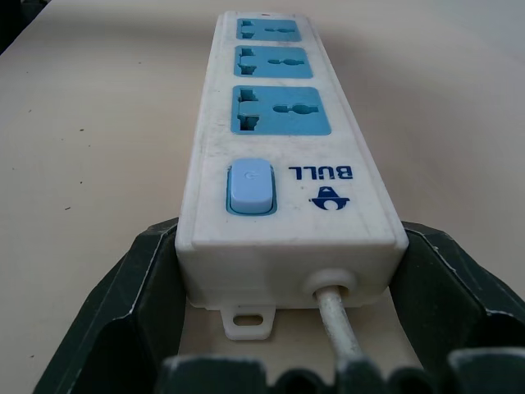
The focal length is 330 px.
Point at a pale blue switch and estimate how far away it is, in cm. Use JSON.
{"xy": [250, 174], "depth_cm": 8.1}
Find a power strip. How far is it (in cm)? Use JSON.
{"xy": [289, 215], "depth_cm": 7.7}
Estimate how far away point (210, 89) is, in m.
0.119
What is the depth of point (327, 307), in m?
0.077
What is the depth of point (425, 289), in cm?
7.1
